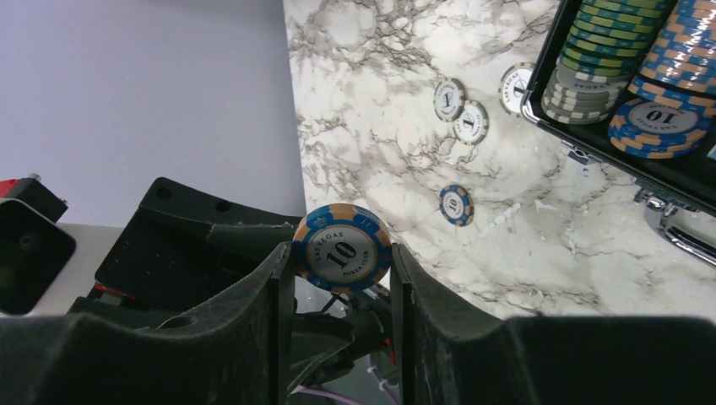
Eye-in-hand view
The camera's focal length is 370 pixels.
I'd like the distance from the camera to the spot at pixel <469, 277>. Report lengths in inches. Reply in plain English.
The depth of the spot at pixel <469, 277> is 14.7 in.
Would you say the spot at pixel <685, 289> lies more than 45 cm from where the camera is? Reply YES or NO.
NO
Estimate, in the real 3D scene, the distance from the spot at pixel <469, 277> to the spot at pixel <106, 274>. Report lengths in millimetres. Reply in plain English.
The distance of the spot at pixel <469, 277> from the spot at pixel <106, 274> is about 309 mm.
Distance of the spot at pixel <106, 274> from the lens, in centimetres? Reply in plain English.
The spot at pixel <106, 274> has a depth from the camera of 17.3 cm.
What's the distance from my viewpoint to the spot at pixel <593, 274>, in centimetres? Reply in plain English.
Looking through the camera, the spot at pixel <593, 274> is about 26.3 cm away.
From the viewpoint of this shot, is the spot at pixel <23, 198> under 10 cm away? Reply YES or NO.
NO
